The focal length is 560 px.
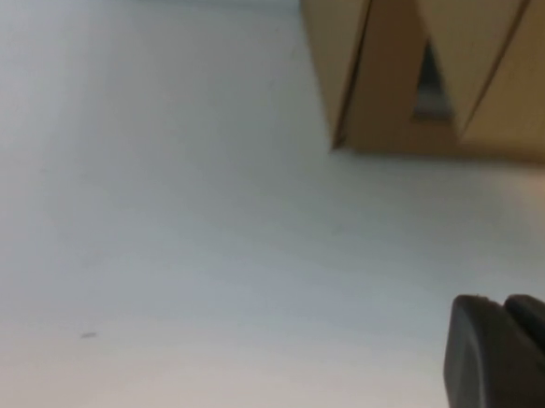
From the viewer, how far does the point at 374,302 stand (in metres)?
0.310

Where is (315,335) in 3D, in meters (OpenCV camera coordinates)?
(0.022, 0.069, 0.292)

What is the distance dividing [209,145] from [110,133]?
6.8 centimetres

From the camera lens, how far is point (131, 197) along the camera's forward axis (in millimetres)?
349

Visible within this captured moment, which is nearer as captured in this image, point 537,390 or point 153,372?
point 537,390

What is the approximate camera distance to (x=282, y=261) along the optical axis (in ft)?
1.051

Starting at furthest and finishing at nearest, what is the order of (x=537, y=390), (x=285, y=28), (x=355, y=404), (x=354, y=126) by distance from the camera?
(x=285, y=28)
(x=354, y=126)
(x=355, y=404)
(x=537, y=390)

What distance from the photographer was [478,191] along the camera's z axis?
0.393 metres

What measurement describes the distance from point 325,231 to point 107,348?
0.143 m

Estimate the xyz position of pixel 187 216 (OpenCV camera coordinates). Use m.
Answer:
(-0.051, 0.007, 0.342)

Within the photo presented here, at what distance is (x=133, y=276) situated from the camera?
0.308 m

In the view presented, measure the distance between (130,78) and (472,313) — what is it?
0.391 metres

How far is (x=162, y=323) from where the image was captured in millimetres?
289

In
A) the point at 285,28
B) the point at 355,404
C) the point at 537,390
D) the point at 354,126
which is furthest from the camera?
the point at 285,28

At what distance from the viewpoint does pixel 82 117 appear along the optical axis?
0.405m

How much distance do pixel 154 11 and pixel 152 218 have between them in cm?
27.3

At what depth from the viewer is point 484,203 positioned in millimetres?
385

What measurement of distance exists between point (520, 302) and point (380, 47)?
252mm

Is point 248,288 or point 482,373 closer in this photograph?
point 482,373

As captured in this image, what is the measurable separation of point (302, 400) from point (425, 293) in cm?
9.8

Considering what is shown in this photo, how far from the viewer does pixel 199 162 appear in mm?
383

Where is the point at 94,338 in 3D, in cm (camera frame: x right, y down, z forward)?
(-8.7, 6.6, 27.9)

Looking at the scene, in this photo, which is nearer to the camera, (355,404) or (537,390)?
(537,390)
